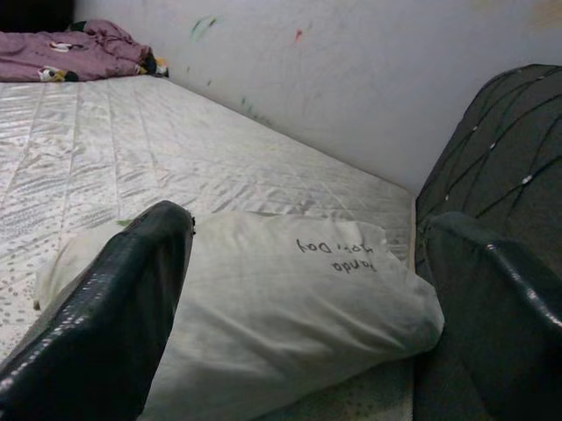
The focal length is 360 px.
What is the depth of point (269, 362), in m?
0.42
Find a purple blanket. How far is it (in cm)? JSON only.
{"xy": [102, 52], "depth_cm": 157.2}
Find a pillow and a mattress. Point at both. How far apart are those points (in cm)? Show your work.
Pillow: pixel (295, 302), depth ≈ 46.7 cm
Mattress: pixel (94, 151), depth ≈ 92.5 cm
Difference in the image plane ≈ 56.9 cm
Depth difference = 92.5 - 46.7 = 45.8 cm
Total distance = sqrt(difference in the image plane^2 + depth difference^2) = sqrt(56.9^2 + 45.8^2) = 73.0 cm
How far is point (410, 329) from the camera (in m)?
0.57
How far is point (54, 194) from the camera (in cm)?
72.9
